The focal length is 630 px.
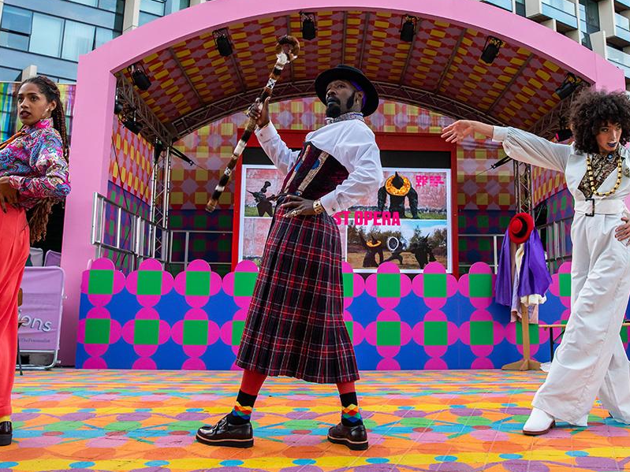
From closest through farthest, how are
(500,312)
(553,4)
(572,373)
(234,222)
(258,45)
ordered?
(572,373) < (500,312) < (258,45) < (234,222) < (553,4)

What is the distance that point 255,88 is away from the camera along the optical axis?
11.6 metres

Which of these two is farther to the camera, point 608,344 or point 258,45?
point 258,45

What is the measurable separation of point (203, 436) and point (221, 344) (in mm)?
4961

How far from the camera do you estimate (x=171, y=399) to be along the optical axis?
438cm

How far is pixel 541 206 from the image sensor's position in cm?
1112

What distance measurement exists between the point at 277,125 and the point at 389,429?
36.6ft

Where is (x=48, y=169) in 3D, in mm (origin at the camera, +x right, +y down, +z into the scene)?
(-1160, -292, 2942)

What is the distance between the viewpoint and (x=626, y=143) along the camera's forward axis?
130 inches

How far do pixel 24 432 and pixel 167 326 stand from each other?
4578 mm

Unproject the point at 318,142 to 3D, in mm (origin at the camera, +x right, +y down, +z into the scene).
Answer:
(20, -426, 2890)

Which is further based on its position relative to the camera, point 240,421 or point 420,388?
point 420,388

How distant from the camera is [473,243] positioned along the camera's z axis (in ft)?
45.4

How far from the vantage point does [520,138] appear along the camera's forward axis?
322 cm

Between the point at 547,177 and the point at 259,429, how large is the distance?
9.13m

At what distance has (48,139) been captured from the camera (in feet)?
9.97

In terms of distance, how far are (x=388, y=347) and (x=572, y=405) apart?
181 inches

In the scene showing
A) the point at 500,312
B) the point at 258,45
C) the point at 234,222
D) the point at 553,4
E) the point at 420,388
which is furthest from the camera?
the point at 553,4

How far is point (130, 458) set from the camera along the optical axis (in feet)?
8.11

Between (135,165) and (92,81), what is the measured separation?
2.15m

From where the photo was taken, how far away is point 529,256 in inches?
280

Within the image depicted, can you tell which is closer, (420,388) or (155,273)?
(420,388)

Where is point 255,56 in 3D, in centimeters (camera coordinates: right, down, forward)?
(-92, -286, 1025)
